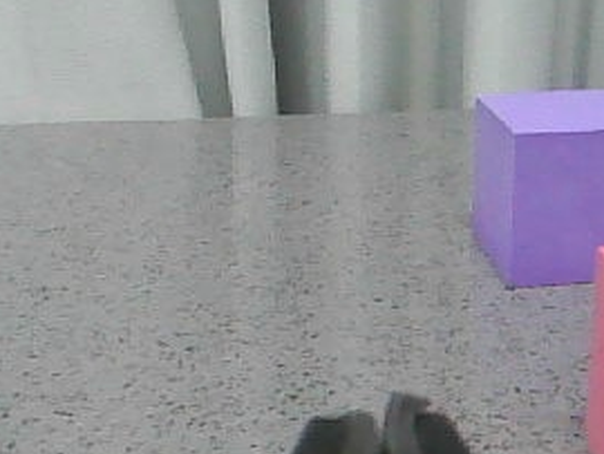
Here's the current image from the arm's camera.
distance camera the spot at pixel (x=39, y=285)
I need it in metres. 0.424
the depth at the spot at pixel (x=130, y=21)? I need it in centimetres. 63.4
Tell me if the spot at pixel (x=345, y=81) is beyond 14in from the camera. Yes.
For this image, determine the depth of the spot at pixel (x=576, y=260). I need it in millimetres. 400
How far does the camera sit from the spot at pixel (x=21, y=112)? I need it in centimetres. 64.9
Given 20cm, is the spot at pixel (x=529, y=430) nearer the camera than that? No.
